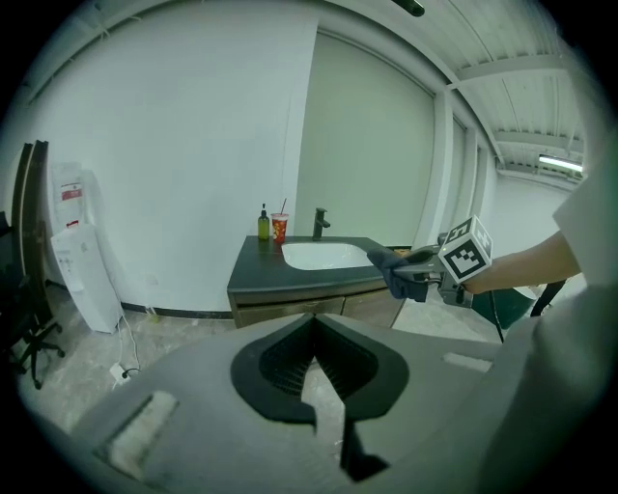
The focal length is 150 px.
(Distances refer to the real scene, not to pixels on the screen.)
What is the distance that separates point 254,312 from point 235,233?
55.3cm

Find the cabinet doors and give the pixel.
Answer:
[291, 312]

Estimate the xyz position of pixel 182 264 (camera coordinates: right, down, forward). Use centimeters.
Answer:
(-82.4, 13.7, 75.7)

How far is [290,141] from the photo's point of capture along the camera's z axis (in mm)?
717

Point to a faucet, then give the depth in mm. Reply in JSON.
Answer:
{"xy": [321, 222], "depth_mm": 754}

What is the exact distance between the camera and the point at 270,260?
0.534 m

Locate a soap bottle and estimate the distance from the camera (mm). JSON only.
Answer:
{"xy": [263, 224], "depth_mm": 683}

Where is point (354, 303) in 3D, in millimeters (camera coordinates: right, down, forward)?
(177, 237, 540)

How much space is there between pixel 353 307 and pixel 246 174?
2.761 feet

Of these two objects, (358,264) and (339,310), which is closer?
(339,310)

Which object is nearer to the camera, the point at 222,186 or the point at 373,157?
the point at 222,186

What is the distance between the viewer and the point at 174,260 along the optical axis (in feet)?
2.406

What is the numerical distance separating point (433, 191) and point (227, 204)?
1.947 metres

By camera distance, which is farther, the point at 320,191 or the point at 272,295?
the point at 320,191

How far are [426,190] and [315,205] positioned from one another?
133.7 centimetres

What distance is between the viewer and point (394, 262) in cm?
30.1

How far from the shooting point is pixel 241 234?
0.822m

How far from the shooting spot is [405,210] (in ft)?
4.458

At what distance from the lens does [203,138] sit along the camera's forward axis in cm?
57.1

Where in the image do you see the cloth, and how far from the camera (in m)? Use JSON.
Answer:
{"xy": [390, 268], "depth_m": 0.305}

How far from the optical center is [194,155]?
1.933 feet
